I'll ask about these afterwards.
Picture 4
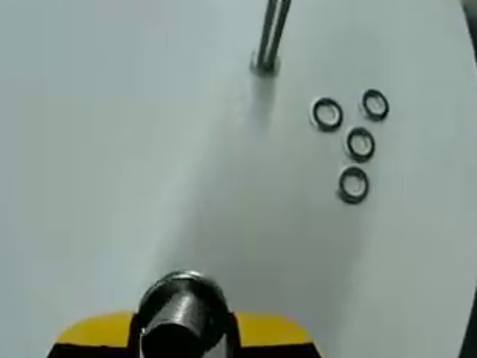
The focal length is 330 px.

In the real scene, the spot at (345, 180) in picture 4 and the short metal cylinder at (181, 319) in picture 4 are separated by 112 millimeters, point to point.
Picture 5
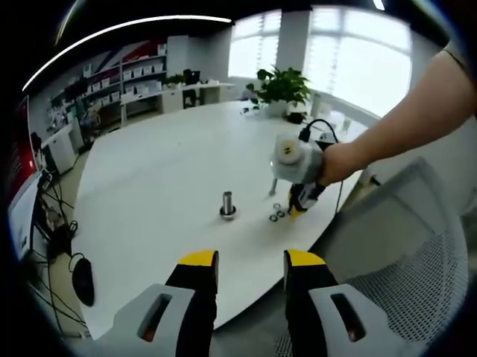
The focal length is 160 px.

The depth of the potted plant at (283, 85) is 814 millimeters.
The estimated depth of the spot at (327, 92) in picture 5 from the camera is 2008 millimeters.
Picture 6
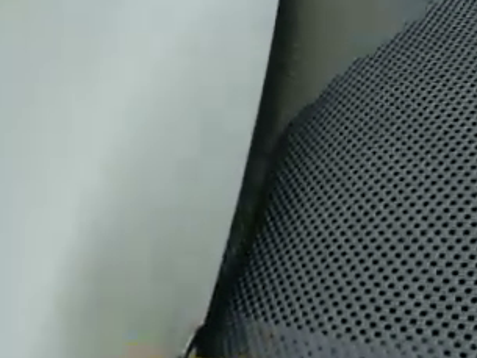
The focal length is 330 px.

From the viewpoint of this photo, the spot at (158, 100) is 146 millimeters away.
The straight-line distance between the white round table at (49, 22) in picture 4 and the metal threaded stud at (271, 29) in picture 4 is 150 millimeters.
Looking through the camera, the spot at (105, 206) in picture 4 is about 156 millimeters away.
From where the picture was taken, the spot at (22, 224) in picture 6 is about 110 millimeters away.
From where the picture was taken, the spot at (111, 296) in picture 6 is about 119 millimeters away.
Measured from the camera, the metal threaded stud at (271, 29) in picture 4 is 137 millimeters away.
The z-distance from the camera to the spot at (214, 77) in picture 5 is 4048 millimeters.
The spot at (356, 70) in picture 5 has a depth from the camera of 1495 millimeters.
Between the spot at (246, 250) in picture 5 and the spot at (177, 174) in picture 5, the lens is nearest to the spot at (246, 250) in picture 5.
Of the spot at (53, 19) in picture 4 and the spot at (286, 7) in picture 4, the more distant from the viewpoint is the spot at (53, 19) in picture 4.
